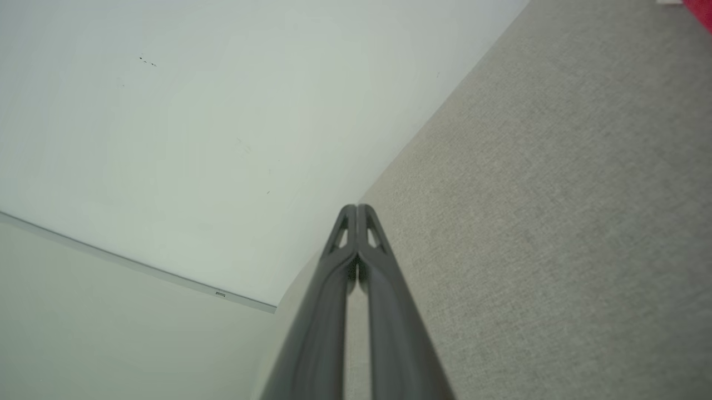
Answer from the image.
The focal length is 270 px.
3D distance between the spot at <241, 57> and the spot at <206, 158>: 11.4 inches
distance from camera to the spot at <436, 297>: 9.0 inches
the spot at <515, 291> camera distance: 6.9 inches
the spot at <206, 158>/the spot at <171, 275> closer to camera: the spot at <206, 158>
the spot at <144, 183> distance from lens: 30.3 inches
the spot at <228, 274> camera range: 40.4 inches
